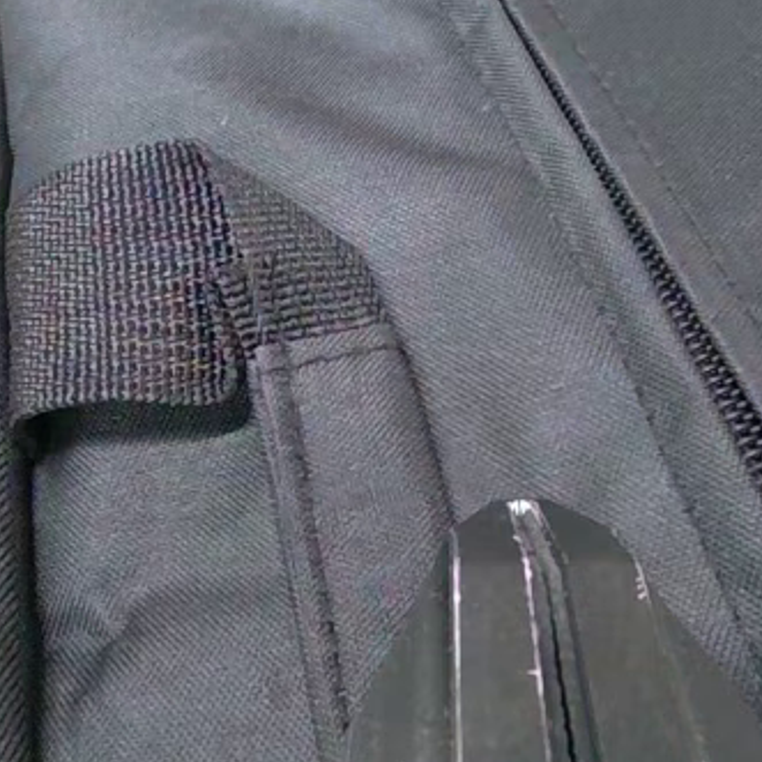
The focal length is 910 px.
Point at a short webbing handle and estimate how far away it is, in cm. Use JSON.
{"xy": [130, 286], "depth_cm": 11.7}
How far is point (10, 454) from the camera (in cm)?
11.2
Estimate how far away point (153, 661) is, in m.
0.099
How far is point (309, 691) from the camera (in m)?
0.093
